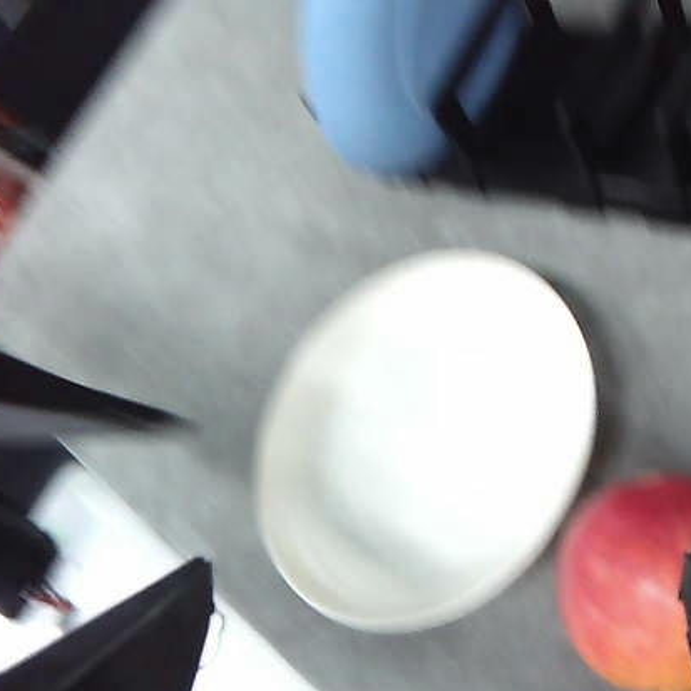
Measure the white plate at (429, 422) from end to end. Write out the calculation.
Actual size ≈ 20.0 cm
Opposite edges: (326, 614), (522, 266)
Size in the image = √((522 - 326)² + (614 - 266)²) = 399 px
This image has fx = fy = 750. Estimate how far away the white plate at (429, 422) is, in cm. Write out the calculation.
Distance = focal length · actual size / size in the image = 750 · 20.0 / 399 = 37.6 cm
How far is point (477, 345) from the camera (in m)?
0.41
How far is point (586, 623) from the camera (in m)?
0.26
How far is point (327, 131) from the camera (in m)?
0.38
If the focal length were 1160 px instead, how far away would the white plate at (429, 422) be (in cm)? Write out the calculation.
Distance = focal length · actual size / size in the image = 1160 · 20.0 / 399 = 58.1 cm
